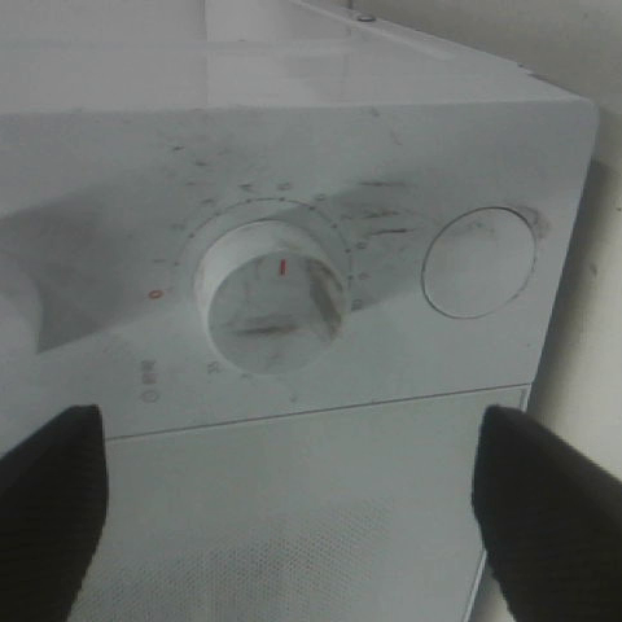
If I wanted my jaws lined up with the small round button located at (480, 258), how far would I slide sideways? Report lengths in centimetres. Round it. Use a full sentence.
The off-center distance of the small round button located at (480, 258) from the gripper centerline is 6 cm to the right.
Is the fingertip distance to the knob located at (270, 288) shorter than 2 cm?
no
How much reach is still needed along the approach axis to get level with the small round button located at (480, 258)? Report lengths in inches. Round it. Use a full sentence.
The approach-axis offset between the TCP and the small round button located at (480, 258) is 3 in.
